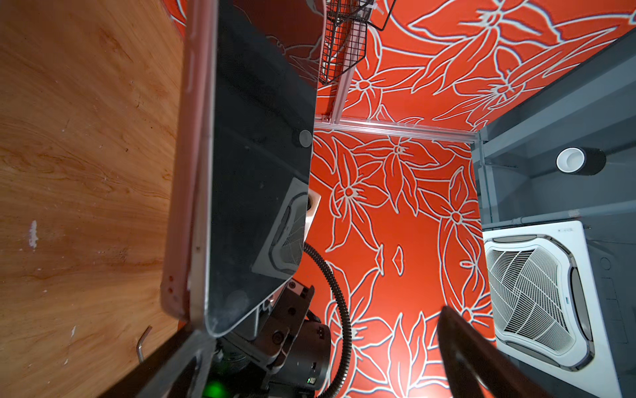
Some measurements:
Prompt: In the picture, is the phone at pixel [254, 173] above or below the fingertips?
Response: above

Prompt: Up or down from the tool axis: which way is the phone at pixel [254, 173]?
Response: up

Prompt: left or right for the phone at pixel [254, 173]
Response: left

